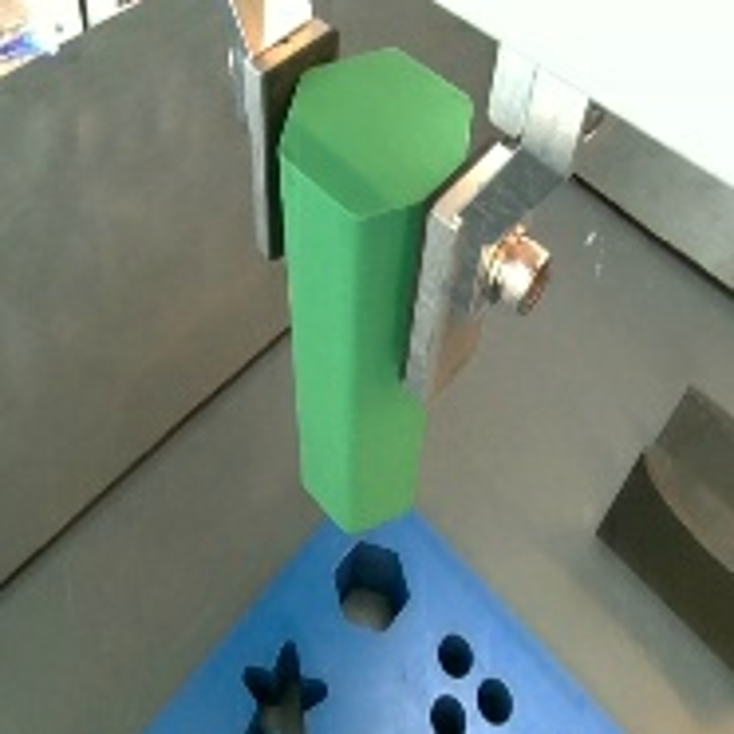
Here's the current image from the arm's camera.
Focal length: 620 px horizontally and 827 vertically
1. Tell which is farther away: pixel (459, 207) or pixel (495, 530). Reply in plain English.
pixel (495, 530)
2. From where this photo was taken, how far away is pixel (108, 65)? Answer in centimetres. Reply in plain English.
Depth: 39.9 cm.
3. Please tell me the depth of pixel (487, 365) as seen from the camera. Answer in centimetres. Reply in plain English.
Around 50.4 cm.
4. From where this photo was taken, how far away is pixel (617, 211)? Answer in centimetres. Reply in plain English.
60.3 cm, roughly.
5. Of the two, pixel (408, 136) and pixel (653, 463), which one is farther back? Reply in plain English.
Pixel (653, 463) is more distant.
